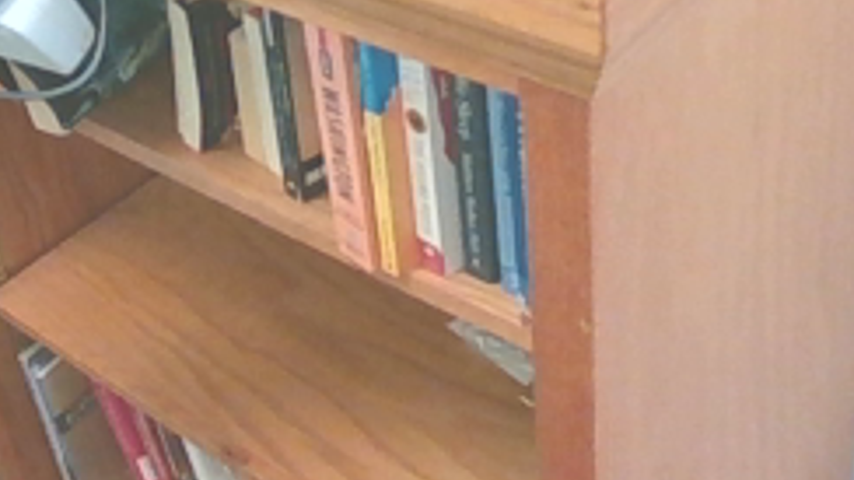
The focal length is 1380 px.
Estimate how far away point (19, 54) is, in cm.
91.9
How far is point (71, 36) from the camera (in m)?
0.892
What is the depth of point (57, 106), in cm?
101.0
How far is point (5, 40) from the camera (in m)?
0.910
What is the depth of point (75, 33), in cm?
89.4
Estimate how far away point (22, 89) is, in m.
1.021
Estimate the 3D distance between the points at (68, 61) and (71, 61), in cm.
0.3
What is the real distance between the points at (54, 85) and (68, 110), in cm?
3.2
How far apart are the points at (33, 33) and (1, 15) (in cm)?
2.3
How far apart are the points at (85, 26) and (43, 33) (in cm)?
3.5
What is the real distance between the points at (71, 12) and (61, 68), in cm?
3.7
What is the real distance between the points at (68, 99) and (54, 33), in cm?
14.5
